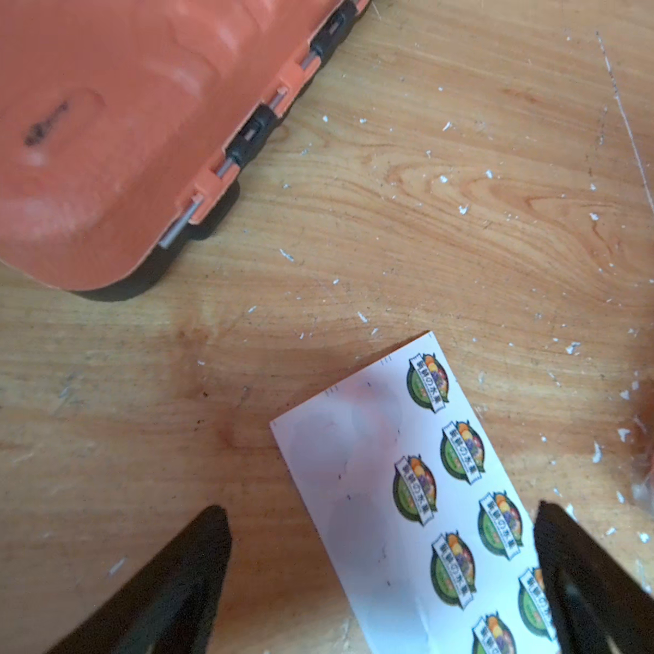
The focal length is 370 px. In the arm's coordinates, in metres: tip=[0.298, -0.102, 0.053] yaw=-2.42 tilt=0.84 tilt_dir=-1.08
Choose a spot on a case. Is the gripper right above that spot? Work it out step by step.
Case: pixel (18, 113)
Going straight down, the gripper lands at: (350, 504)
Offset right in the image ≈ -0.093 m
Offset up in the image ≈ 0.087 m
Image right, in the arm's axes = (cos(yaw), sin(yaw)) = (cos(-2.42), sin(-2.42)) = (-0.751, -0.661)
Image up, in the arm's axes = (-sin(yaw), cos(yaw)) = (0.661, -0.751)
Move = offset right × image right + offset up × image up = -0.093 × (-0.751, -0.661) + 0.087 × (0.661, -0.751) = (0.127, -0.004) m
Goal = tip + move = (0.298, -0.102) + (0.127, -0.004) = (0.425, -0.106) m
Distance to move = √(0.127² + (-0.004)²) = 0.127 m
Lined up (within 0.02 m)? 0.127 ≥ 0.02, so no
